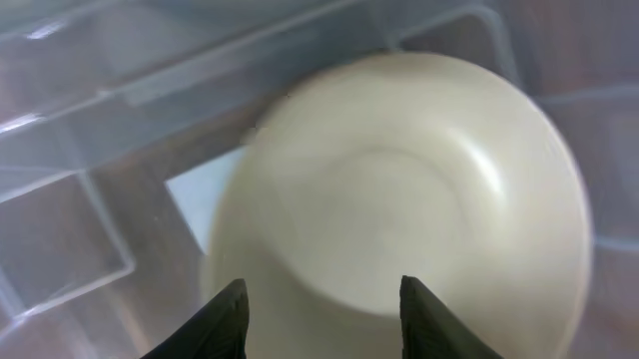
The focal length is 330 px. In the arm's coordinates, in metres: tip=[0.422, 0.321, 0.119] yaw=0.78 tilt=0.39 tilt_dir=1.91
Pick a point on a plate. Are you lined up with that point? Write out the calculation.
Plate: at (406, 175)
Spot straight below the gripper: (286, 219)
Gap right in the picture ≈ 0.080 m
Gap up in the picture ≈ 0.027 m
Picture right, in the arm's axes = (cos(yaw), sin(yaw)) = (cos(0.78), sin(0.78)) = (0.711, 0.703)
Picture up, in the arm's axes = (-sin(yaw), cos(yaw)) = (-0.703, 0.711)
Move = gap right · picture right + gap up · picture up = 0.080 · (0.711, 0.703) + 0.027 · (-0.703, 0.711) = (0.038, 0.075) m
Target = tip + move = (0.422, 0.321) + (0.038, 0.075) = (0.460, 0.396) m
Length of the move = √(0.038² + 0.075²) = 0.084 m
Lined up (within 0.02 m)? 0.084 ≥ 0.02, so no
